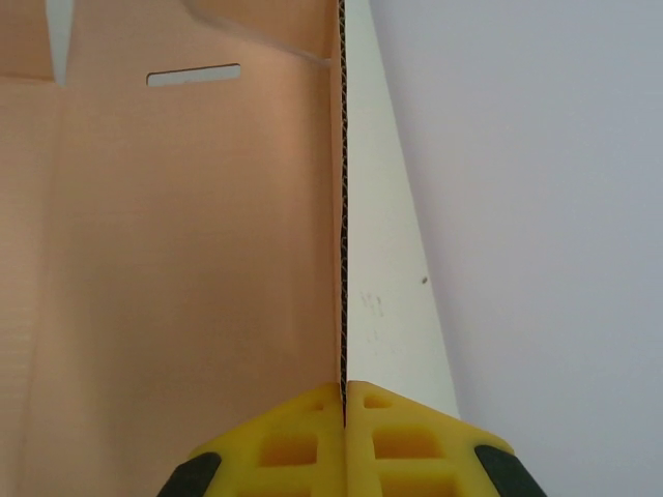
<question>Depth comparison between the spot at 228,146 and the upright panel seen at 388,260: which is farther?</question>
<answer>The upright panel seen at 388,260.</answer>
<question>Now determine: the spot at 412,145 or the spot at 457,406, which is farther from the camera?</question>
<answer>The spot at 457,406.</answer>
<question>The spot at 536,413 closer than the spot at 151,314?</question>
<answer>No.</answer>
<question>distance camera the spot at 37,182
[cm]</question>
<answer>Around 15.4 centimeters.</answer>
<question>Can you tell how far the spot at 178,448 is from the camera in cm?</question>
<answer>Around 15.8 centimeters.</answer>
